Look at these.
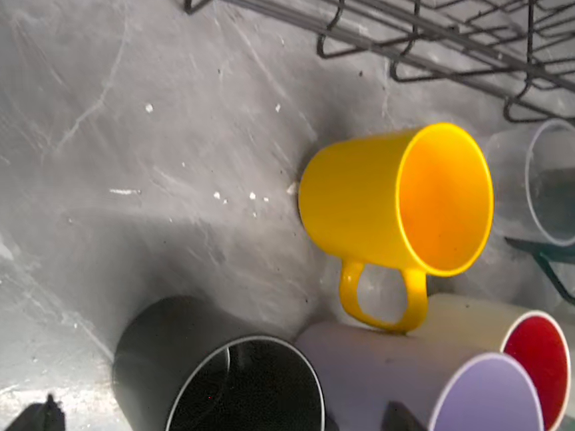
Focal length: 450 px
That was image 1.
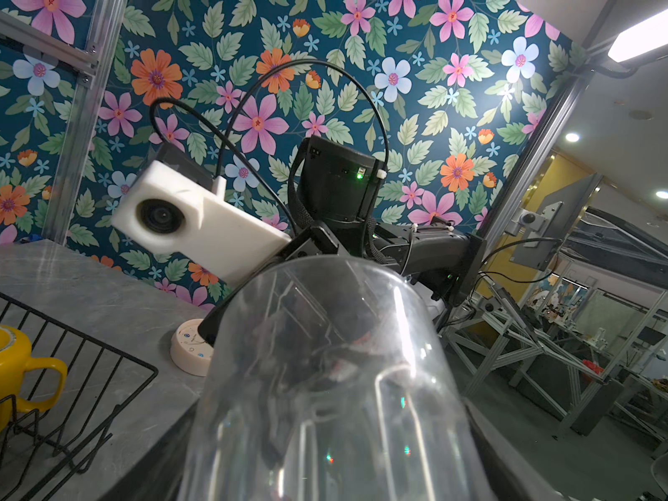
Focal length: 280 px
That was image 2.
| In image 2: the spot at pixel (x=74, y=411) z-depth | 38.4 cm. |
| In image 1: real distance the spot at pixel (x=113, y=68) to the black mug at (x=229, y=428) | 21.7 cm. |
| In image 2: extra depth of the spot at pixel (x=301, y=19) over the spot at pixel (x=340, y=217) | 41.3 cm. |
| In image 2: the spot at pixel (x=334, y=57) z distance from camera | 66.3 cm. |
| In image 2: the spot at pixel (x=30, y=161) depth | 60.7 cm. |
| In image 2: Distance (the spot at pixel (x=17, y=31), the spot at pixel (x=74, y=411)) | 59.0 cm. |
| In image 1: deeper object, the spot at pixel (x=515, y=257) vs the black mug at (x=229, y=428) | The spot at pixel (x=515, y=257). |
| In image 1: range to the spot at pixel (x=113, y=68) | 25.7 cm. |
